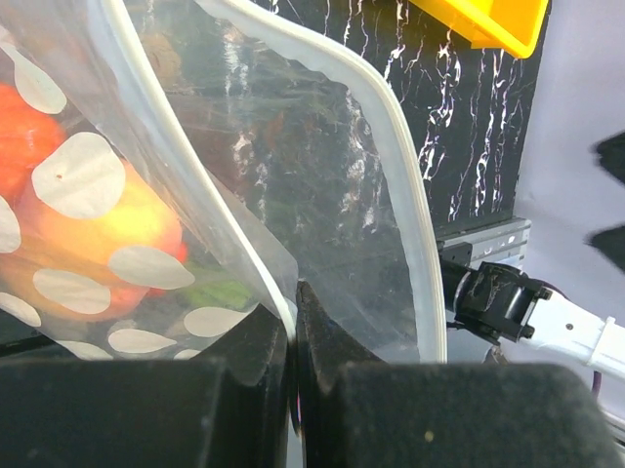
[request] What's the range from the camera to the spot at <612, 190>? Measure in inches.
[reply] 25.8 in
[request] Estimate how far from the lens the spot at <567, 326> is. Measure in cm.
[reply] 44.3 cm
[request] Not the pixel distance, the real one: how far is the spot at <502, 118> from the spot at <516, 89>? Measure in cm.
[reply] 4.8 cm
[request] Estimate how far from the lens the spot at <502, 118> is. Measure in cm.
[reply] 61.4 cm
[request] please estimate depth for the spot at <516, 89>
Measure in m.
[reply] 0.617 m
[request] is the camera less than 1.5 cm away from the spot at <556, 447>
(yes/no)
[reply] no
